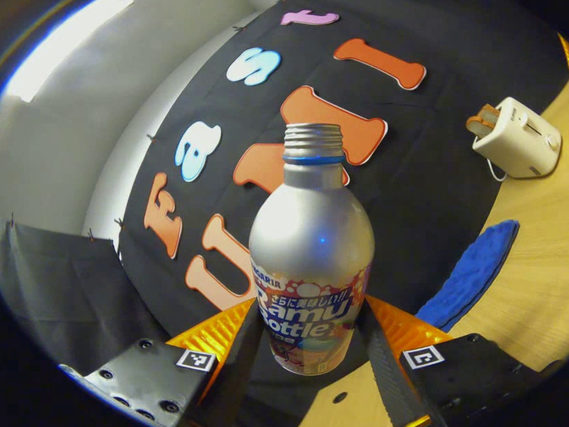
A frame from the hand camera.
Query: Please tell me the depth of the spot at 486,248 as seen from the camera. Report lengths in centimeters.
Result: The camera sees the spot at 486,248 at a depth of 31.4 cm.
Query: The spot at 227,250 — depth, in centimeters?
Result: The spot at 227,250 has a depth from the camera of 64.5 cm.
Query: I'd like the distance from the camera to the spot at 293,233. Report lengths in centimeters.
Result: From the lens, the spot at 293,233 is about 9.2 cm away.
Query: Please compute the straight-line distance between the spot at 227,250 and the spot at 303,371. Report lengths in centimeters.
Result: The Euclidean distance from the spot at 227,250 to the spot at 303,371 measures 54.9 cm.
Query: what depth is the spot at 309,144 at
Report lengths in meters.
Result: The spot at 309,144 has a depth from the camera of 0.090 m.
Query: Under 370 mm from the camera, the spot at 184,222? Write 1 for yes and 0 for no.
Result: 0
